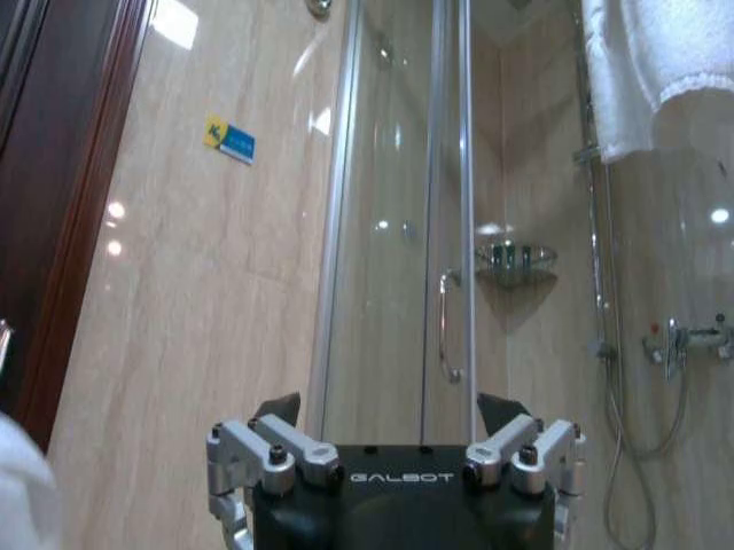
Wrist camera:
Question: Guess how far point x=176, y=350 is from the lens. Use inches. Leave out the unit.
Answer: 31.2

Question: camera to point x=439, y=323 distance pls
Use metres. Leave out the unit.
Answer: 0.668

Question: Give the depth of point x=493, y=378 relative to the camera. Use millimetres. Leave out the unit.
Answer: 1403

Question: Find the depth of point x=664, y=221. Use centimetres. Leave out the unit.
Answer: 113.8

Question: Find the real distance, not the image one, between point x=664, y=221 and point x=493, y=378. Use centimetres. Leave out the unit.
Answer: 65.9

